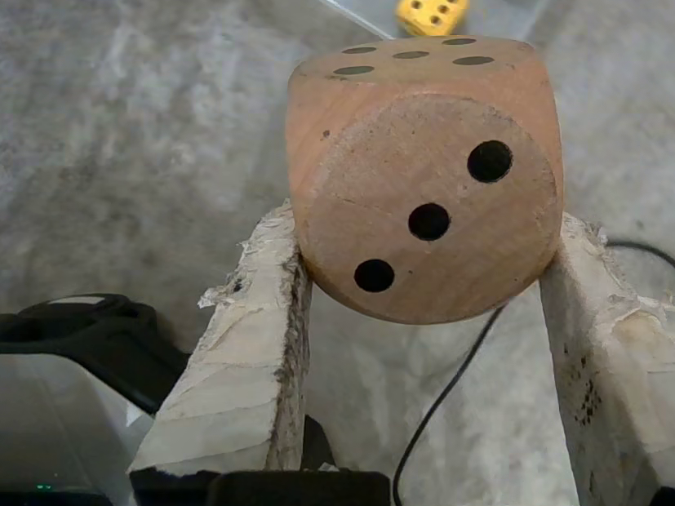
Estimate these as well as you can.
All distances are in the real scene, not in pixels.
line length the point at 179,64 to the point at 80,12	0.112 meters
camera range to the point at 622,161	0.502 meters
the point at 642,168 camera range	0.500 meters
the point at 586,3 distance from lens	0.480 meters
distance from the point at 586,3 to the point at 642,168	0.169 meters
